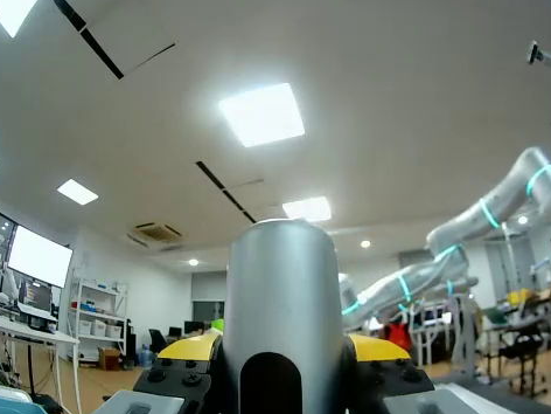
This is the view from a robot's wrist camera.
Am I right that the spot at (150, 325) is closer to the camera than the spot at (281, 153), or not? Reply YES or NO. NO
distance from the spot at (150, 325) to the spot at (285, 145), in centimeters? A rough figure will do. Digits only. 476
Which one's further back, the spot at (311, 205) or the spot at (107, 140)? spot at (311, 205)
